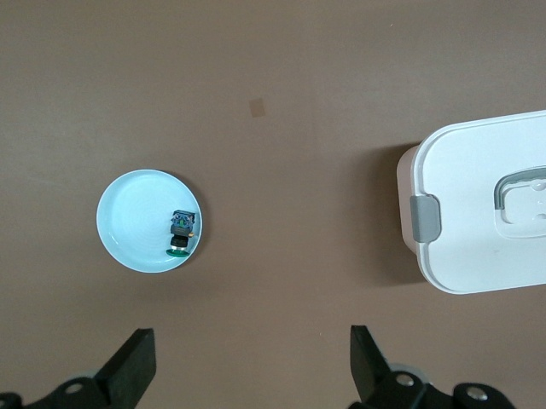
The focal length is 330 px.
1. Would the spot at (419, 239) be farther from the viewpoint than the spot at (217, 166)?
No.
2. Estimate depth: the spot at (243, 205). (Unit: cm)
59.6
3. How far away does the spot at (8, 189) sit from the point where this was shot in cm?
58.7
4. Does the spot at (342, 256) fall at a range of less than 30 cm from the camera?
No.
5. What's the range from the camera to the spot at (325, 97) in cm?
57.2
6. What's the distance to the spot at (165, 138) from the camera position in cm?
57.8
